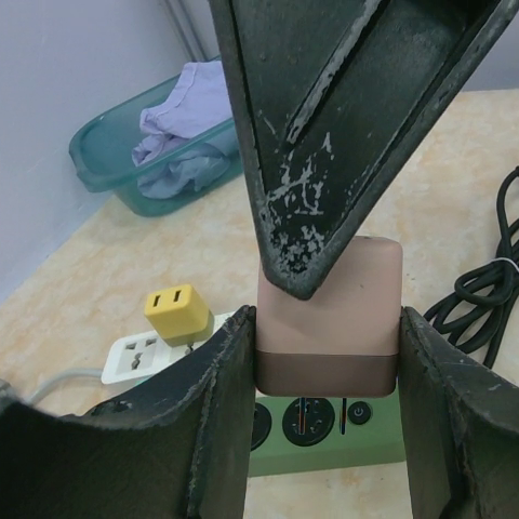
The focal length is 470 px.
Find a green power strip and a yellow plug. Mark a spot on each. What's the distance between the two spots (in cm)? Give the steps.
Green power strip: pixel (370, 442), depth ≈ 29.4 cm
Yellow plug: pixel (176, 310), depth ≈ 36.3 cm
Gap in the image plane ≈ 16.3 cm
Depth gap = 36.3 - 29.4 = 6.9 cm
Distance = √(gap in the image plane² + depth gap²) = √(16.3² + 6.9²) = 17.7 cm
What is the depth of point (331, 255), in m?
0.108
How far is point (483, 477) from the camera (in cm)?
6.5
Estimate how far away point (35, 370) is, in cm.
46.6
